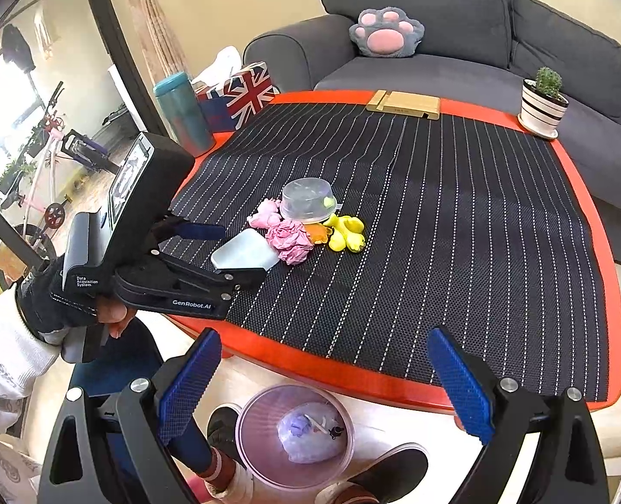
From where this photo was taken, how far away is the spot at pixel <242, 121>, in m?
0.464 metres
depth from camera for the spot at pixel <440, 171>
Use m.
0.288 metres
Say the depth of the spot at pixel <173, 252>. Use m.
0.295 metres
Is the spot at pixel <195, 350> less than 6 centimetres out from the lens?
no
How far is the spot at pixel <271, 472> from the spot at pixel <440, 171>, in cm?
56.3 centimetres
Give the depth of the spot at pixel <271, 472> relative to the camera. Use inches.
14.3 inches
